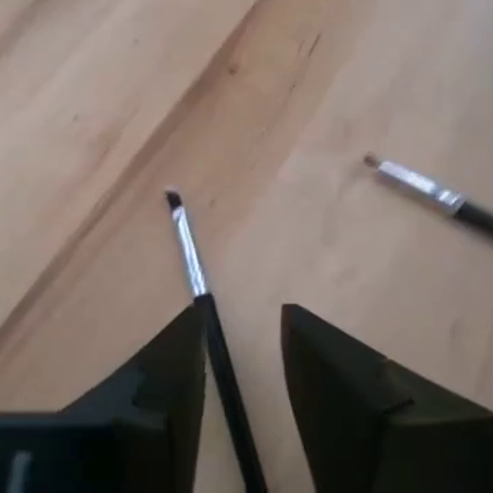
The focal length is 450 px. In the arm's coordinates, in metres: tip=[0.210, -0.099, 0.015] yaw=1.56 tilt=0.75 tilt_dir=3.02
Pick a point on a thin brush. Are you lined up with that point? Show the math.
Thin brush: at (240, 426)
Going straight down, the gripper lands at: (229, 351)
Gap right in the picture ≈ 0.003 m
Gap up in the picture ≈ -0.022 m
Picture right, in the arm's axes = (cos(yaw), sin(yaw)) = (cos(1.56), sin(1.56)) = (0.011, 1.000)
Picture up, in the arm's axes = (-sin(yaw), cos(yaw)) = (-1.000, 0.011)
Move = gap right * picture right + gap up * picture up = 0.003 * (0.011, 1.000) + (-0.022) * (-1.000, 0.011) = (0.022, 0.003) m
New position = tip + move = (0.210, -0.099) + (0.022, 0.003) = (0.232, -0.096) m
Length of the move = sqrt(0.022^2 + 0.003^2) = 0.022 m
Lined up (within 0.02 m)? 0.022 >= 0.02, so no
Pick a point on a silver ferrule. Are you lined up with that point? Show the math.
Silver ferrule: at (444, 197)
Going straight down, the gripper lands at: (229, 351)
Gap right in the picture ≈ 0.080 m
Gap up in the picture ≈ 0.056 m
Picture right, in the arm's axes = (cos(yaw), sin(yaw)) = (cos(1.56), sin(1.56)) = (0.011, 1.000)
Picture up, in the arm's axes = (-sin(yaw), cos(yaw)) = (-1.000, 0.011)
Move = gap right * picture right + gap up * picture up = 0.080 * (0.011, 1.000) + 0.056 * (-1.000, 0.011) = (-0.055, 0.081) m
New position = tip + move = (0.210, -0.099) + (-0.055, 0.081) = (0.155, -0.018) m
Length of the move = sqrt((-0.055)^2 + 0.081^2) = 0.098 m
Lined up (within 0.02 m)? 0.098 >= 0.02, so no
